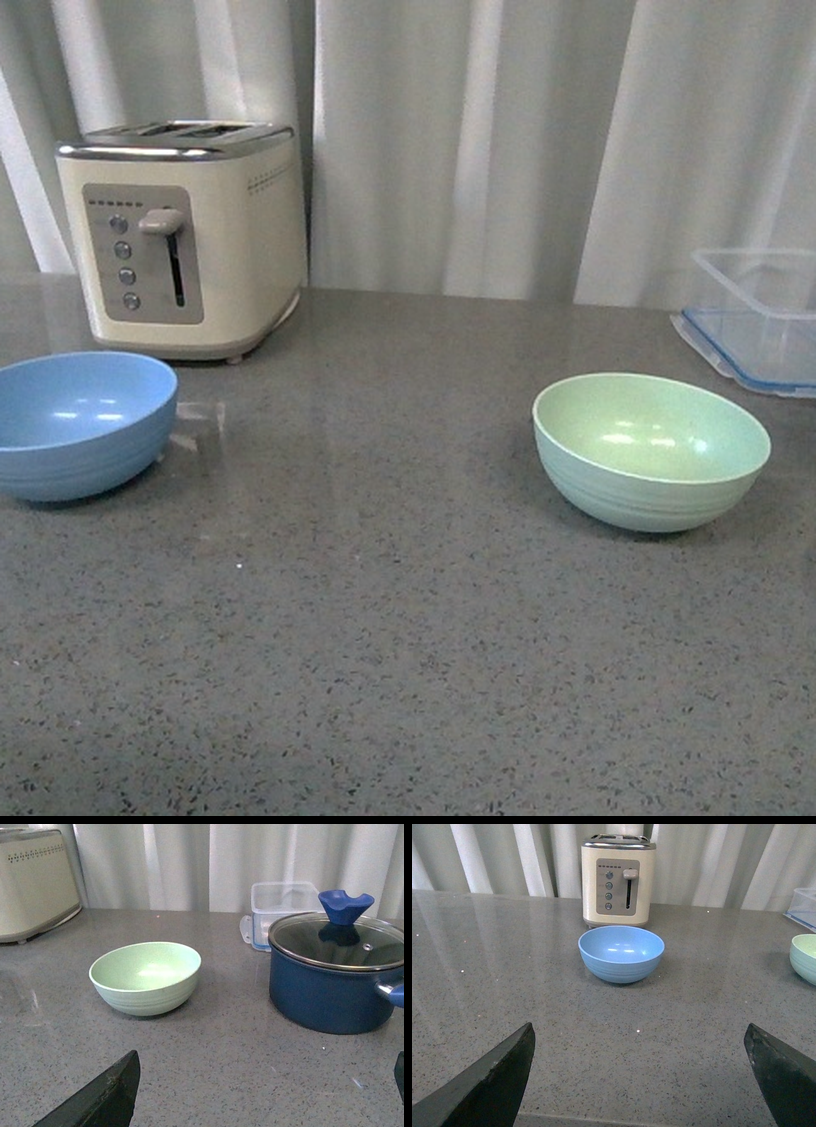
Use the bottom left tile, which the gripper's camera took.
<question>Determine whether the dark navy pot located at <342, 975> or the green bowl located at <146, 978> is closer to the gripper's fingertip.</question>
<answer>dark navy pot</answer>
